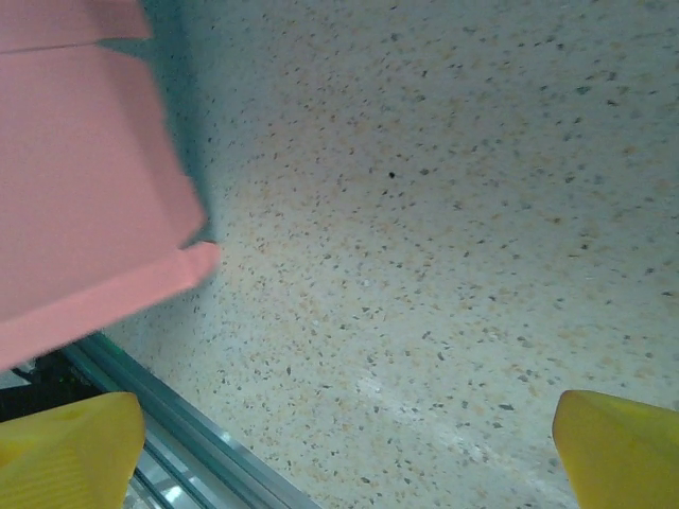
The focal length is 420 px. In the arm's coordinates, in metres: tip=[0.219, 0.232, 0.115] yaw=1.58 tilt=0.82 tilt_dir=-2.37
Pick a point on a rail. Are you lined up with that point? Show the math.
Rail: at (159, 435)
Where the gripper would land if lowered vertically: (492, 357)
Offset right in the picture ≈ -0.264 m
Offset up in the picture ≈ -0.081 m
Picture right, in the arm's axes = (cos(yaw), sin(yaw)) = (cos(1.58), sin(1.58)) = (-0.009, 1.000)
Picture up, in the arm's axes = (-sin(yaw), cos(yaw)) = (-1.000, -0.009)
Move = offset right * picture right + offset up * picture up = -0.264 * (-0.009, 1.000) + (-0.081) * (-1.000, -0.009) = (0.083, -0.263) m
Goal = tip + move = (0.219, 0.232) + (0.083, -0.263) = (0.302, -0.031) m
Length of the move = sqrt(0.083^2 + (-0.263)^2) = 0.276 m
Lined up (within 0.02 m)? 0.276 >= 0.02, so no
